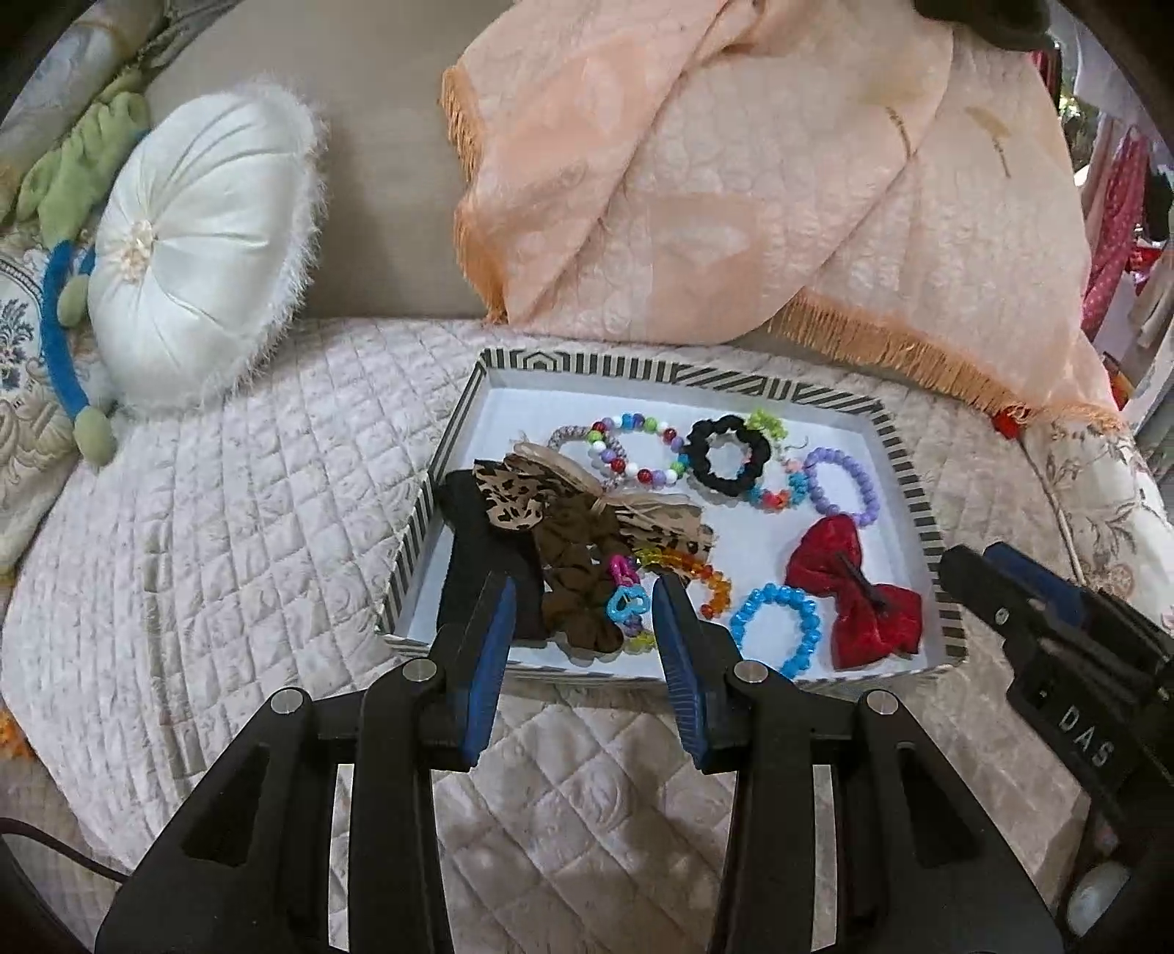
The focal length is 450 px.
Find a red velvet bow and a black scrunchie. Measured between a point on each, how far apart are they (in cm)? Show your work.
Red velvet bow: at (822, 558), depth ≈ 24.3 cm
Black scrunchie: at (698, 456), depth ≈ 29.4 cm
Gap across the image ≈ 9.3 cm
Depth gap = 29.4 − 24.3 = 5.1 cm
Distance = √(gap across the image² + depth gap²) = √(9.3² + 5.1²) = 10.6 cm
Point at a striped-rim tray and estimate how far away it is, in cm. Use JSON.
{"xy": [661, 368], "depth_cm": 32.6}
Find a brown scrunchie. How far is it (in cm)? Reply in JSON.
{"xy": [580, 529], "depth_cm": 23.4}
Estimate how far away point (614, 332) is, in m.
0.40
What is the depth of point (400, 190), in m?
0.37
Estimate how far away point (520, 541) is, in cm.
23.2
